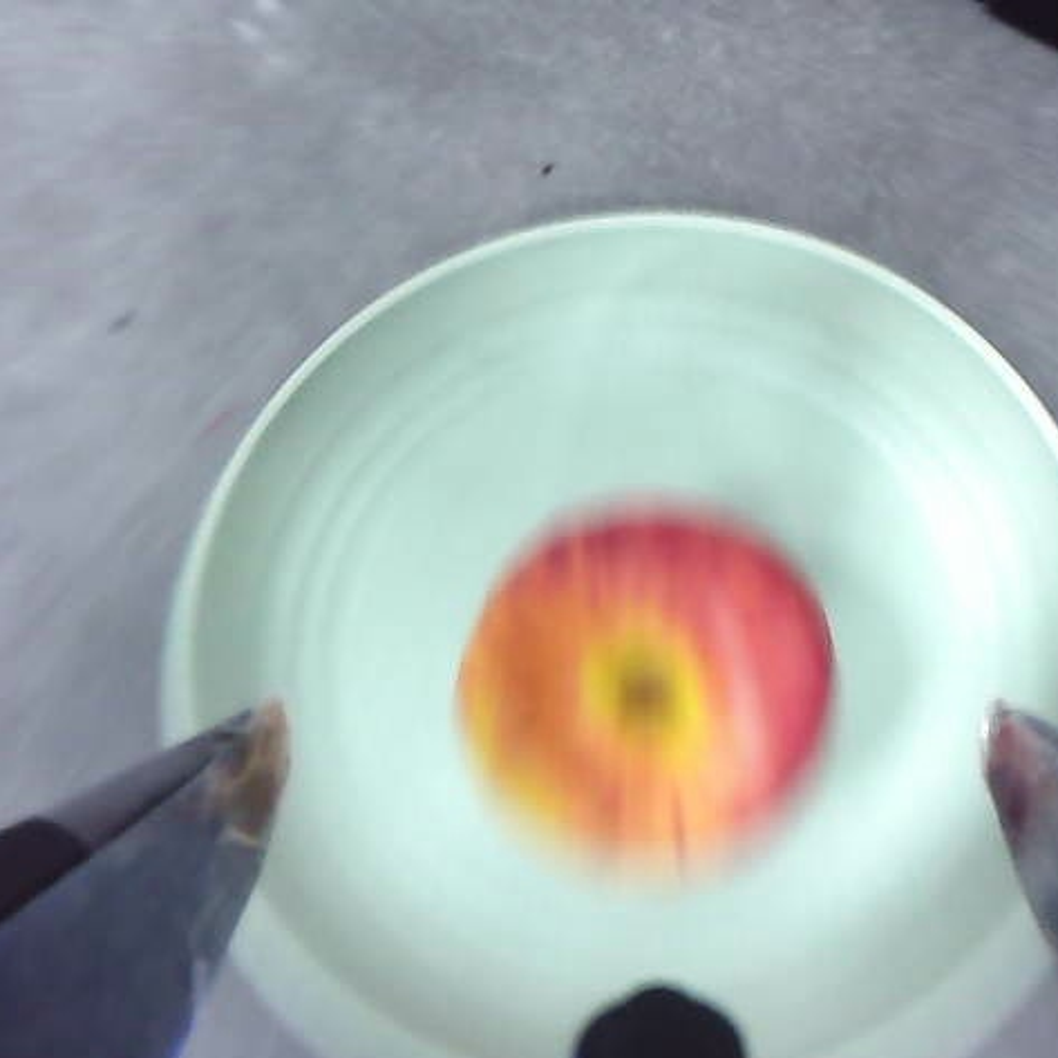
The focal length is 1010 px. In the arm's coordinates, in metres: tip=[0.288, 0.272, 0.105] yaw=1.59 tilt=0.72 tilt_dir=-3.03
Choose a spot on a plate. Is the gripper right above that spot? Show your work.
Plate: pixel (732, 367)
Going straight down, the gripper lands at: (658, 761)
Offset right in the picture ~ 0.015 m
Offset up in the picture ~ 0.104 m
Picture right, in the arm's axes = (cos(yaw), sin(yaw)) = (cos(1.59), sin(1.59)) = (-0.019, 1.000)
Picture up, in the arm's axes = (-sin(yaw), cos(yaw)) = (-1.000, -0.019)
Move = offset right * picture right + offset up * picture up = 0.015 * (-0.019, 1.000) + 0.104 * (-1.000, -0.019) = (-0.104, 0.013) m
Target = tip + move = (0.288, 0.272) + (-0.104, 0.013) = (0.184, 0.285) m
Distance to move = sqrt((-0.104)**2 + 0.013**2) = 0.105 m
Lined up (within 0.02 m)? 0.105 >= 0.02, so no
